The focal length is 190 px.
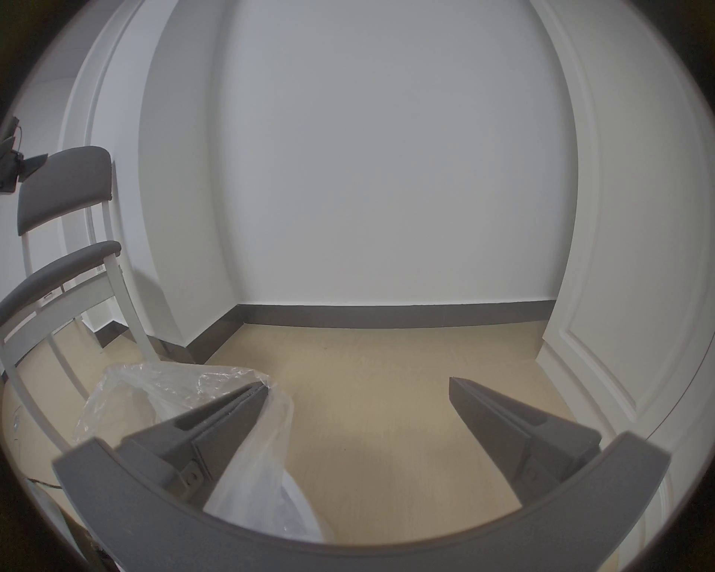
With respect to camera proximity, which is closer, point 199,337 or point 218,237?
point 199,337

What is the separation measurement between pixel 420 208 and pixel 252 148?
55.8 cm

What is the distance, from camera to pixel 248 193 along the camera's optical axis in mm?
548

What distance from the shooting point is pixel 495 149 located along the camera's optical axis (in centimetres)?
41.1

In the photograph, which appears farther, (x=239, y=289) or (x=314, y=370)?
(x=239, y=289)

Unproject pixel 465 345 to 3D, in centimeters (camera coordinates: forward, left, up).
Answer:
(55.8, -34.9, -19.0)

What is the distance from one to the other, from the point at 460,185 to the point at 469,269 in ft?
0.85

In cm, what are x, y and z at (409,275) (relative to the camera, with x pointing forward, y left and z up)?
(59.9, -16.6, 3.4)

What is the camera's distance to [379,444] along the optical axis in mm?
318

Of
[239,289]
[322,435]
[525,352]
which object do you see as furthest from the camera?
[239,289]

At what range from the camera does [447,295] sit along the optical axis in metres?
0.61

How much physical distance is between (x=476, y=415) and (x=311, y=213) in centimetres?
59.4

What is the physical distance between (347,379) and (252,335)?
0.43 meters

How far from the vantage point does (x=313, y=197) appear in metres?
0.54

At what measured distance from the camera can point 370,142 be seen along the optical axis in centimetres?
45.8

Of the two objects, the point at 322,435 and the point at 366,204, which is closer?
the point at 322,435

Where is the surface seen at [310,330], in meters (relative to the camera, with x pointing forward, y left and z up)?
(0.698, 0.173, -0.165)

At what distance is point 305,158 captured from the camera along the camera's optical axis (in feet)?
1.61

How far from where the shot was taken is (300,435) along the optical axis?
339 mm

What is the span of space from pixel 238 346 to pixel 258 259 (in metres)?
0.33

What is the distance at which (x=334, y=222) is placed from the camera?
56.1 cm

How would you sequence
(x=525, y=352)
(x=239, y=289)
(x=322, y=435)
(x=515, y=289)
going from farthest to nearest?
1. (x=239, y=289)
2. (x=515, y=289)
3. (x=525, y=352)
4. (x=322, y=435)

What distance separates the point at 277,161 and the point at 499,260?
76.5cm
